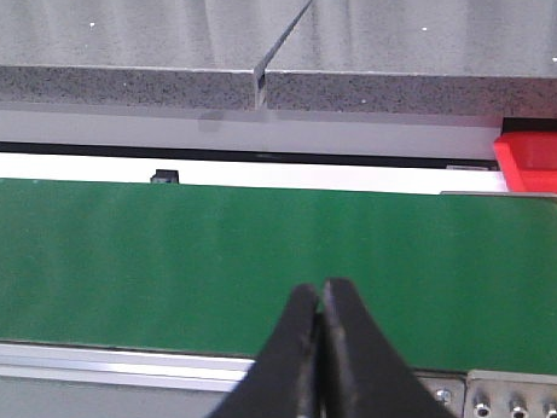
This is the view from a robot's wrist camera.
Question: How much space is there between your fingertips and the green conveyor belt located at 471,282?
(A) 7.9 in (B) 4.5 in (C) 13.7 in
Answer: (A)

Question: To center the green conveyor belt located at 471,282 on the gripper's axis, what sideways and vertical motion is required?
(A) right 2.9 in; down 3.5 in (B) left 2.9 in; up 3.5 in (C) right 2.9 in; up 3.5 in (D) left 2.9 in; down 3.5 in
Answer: (A)

